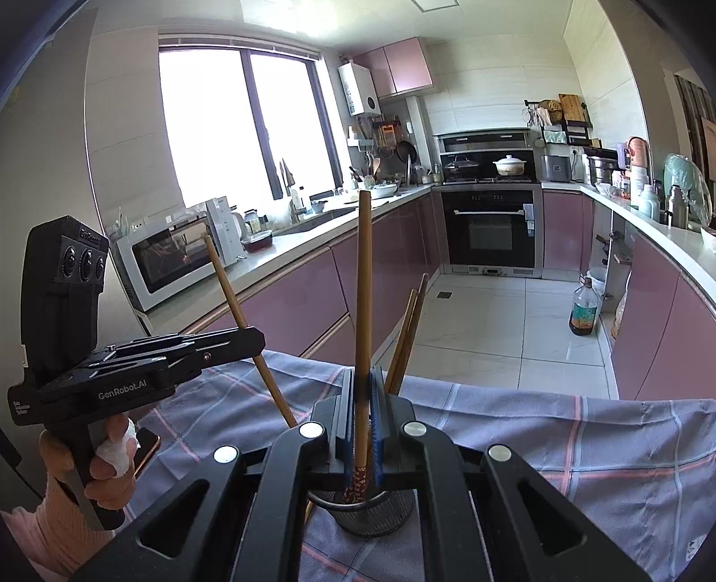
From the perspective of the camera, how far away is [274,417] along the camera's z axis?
360 millimetres

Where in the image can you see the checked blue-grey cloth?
(582, 447)

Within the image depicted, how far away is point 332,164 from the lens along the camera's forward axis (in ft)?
7.074

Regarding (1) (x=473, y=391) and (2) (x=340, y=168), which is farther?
(2) (x=340, y=168)

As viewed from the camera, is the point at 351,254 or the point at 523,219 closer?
the point at 351,254

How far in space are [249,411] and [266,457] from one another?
35.6cm

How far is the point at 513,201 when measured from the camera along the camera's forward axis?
1.764 m

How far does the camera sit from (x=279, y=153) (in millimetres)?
1669

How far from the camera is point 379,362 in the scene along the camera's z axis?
154.5 centimetres

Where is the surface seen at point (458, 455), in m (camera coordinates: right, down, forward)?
(0.027, 0.040, 0.065)

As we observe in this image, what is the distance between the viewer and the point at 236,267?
88.6cm

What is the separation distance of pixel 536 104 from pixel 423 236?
174.7 centimetres

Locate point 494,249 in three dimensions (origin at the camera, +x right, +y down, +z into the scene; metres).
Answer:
(1.128, -0.507, 2.072)

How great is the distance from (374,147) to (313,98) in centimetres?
74.3

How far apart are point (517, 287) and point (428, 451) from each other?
2.242 meters

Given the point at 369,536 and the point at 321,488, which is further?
the point at 369,536

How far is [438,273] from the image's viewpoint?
2427 millimetres

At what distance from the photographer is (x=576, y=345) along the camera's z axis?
1.226 m

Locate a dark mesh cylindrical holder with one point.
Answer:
(374, 515)
